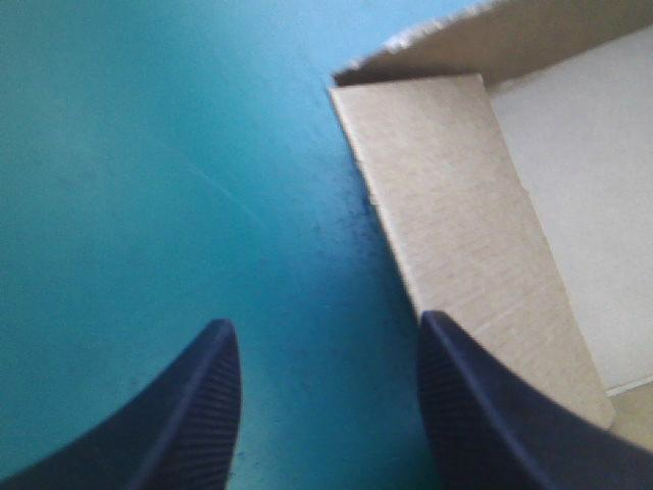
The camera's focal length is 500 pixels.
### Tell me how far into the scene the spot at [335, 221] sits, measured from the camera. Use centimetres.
29.7 centimetres

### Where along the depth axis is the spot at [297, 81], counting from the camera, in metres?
0.301 metres

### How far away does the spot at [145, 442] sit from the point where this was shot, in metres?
0.070 metres

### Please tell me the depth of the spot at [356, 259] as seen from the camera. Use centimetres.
29.5 centimetres

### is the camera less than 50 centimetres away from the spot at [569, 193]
yes

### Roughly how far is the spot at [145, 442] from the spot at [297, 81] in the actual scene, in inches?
10.1 inches

